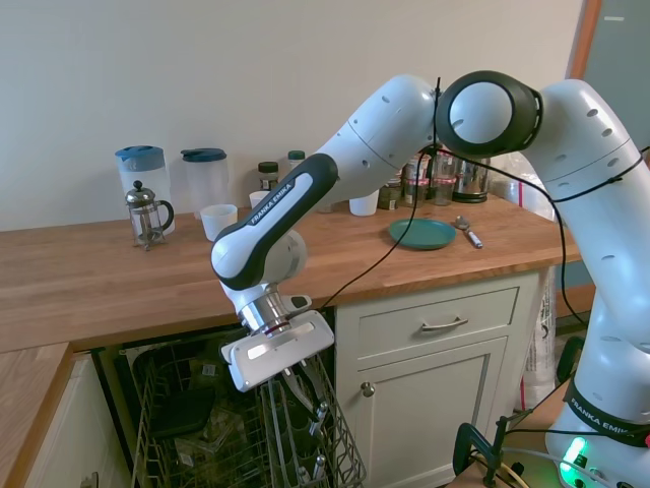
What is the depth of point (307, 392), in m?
0.681
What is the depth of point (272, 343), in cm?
69.8
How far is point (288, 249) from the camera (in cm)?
67.4
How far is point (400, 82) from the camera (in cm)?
55.9
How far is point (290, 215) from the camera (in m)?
0.581
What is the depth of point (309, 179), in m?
0.575
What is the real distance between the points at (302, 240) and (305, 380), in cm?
24.4
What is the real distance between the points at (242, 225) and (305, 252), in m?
0.144
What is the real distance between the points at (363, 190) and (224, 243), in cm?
22.4
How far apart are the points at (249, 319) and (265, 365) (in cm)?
8.3
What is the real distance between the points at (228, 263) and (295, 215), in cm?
12.7
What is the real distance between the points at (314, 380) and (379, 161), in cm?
38.6
